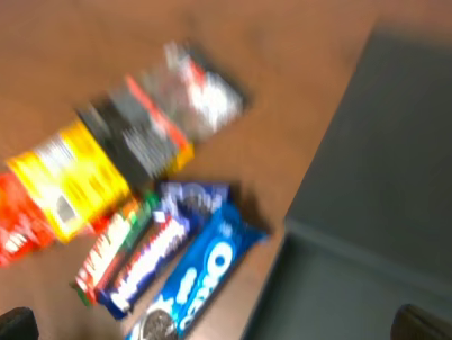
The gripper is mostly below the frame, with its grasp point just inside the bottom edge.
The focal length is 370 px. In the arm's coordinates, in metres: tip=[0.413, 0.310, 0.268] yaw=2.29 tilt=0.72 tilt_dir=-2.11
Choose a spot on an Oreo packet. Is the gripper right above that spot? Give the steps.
Oreo packet: pixel (226, 238)
Spot straight below the gripper: (283, 306)
Gap right in the picture ~ -0.046 m
Gap up in the picture ~ 0.060 m
Picture right, in the arm's axes = (cos(yaw), sin(yaw)) = (cos(2.29), sin(2.29)) = (-0.659, 0.752)
Picture up, in the arm's axes = (-sin(yaw), cos(yaw)) = (-0.752, -0.659)
Move = gap right * picture right + gap up * picture up = -0.046 * (-0.659, 0.752) + 0.060 * (-0.752, -0.659) = (-0.015, -0.074) m
Target = tip + move = (0.413, 0.310) + (-0.015, -0.074) = (0.398, 0.236) m
Distance to move = sqrt((-0.015)**2 + (-0.074)**2) = 0.076 m
Lined up (within 0.02 m)? 0.076 >= 0.02, so no
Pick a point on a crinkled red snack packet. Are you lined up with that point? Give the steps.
Crinkled red snack packet: pixel (24, 231)
Spot straight below the gripper: (283, 306)
Gap right in the picture ~ -0.267 m
Gap up in the picture ~ 0.073 m
Picture right, in the arm's axes = (cos(yaw), sin(yaw)) = (cos(2.29), sin(2.29)) = (-0.659, 0.752)
Picture up, in the arm's axes = (-sin(yaw), cos(yaw)) = (-0.752, -0.659)
Move = gap right * picture right + gap up * picture up = -0.267 * (-0.659, 0.752) + 0.073 * (-0.752, -0.659) = (0.121, -0.249) m
Target = tip + move = (0.413, 0.310) + (0.121, -0.249) = (0.534, 0.061) m
Distance to move = sqrt(0.121**2 + (-0.249)**2) = 0.277 m
Lined up (within 0.02 m)? 0.277 >= 0.02, so no
